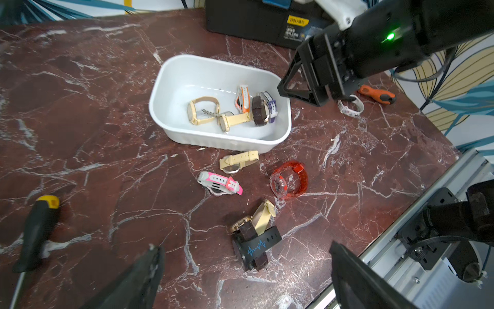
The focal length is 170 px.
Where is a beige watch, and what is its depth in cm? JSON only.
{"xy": [232, 163], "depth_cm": 30.5}
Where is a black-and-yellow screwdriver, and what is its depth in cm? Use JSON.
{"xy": [43, 216], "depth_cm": 23.0}
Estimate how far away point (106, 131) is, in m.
0.313
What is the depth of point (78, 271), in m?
0.232
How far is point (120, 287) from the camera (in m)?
0.065
